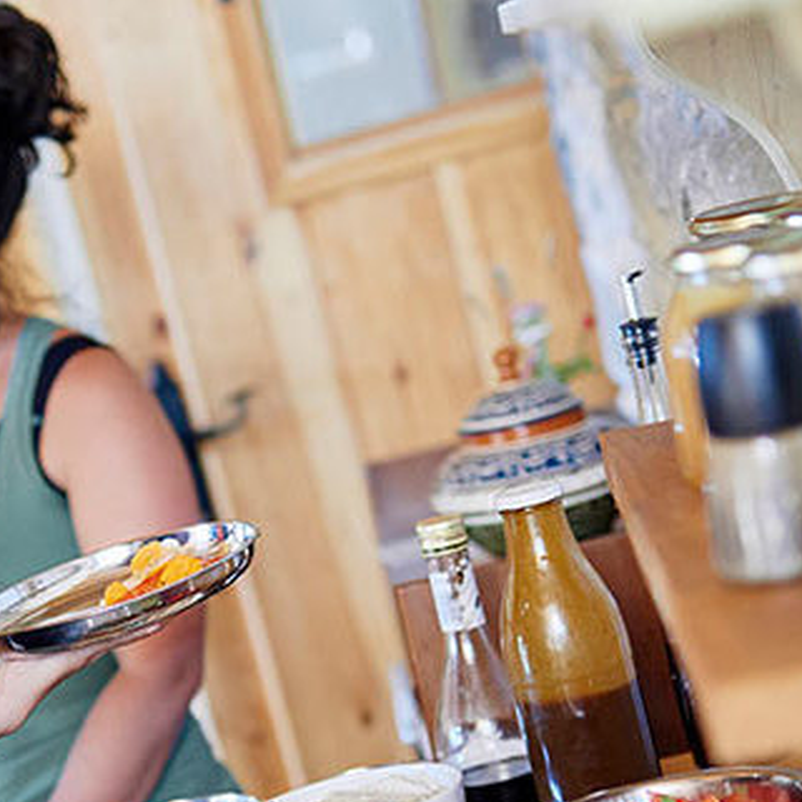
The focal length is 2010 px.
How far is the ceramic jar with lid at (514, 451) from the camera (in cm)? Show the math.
Edges: (501, 348), (501, 557)
Actual size ≈ 23.3 cm
Size in the image = 557 - 348 = 209 px
Depth = focal length * actual size / size in the image = 2010 * 23.3 / 209 = 224.1 cm
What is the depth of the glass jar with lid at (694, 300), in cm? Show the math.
Edges: (729, 234), (692, 485)
Actual size ≈ 16.1 cm
Size in the image = sqrt((729 - 692)^2 + (485 - 234)^2) = 254 px
Depth = focal length * actual size / size in the image = 2010 * 16.1 / 254 = 127.4 cm
